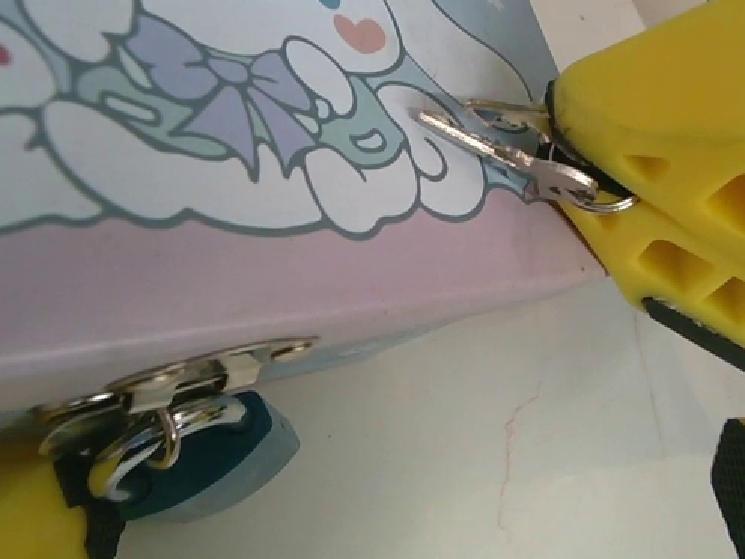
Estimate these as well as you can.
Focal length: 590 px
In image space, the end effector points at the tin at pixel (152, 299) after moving up.
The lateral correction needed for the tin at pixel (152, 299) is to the left.
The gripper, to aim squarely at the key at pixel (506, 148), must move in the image up.
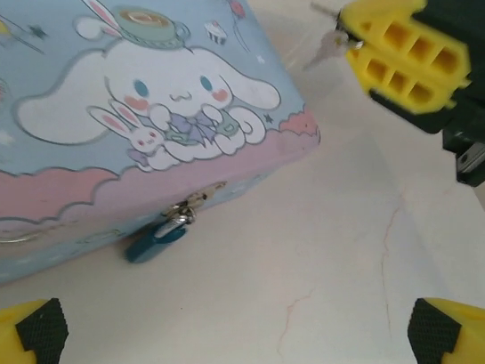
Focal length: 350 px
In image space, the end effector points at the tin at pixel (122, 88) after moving up.
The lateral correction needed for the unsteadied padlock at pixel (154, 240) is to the left.
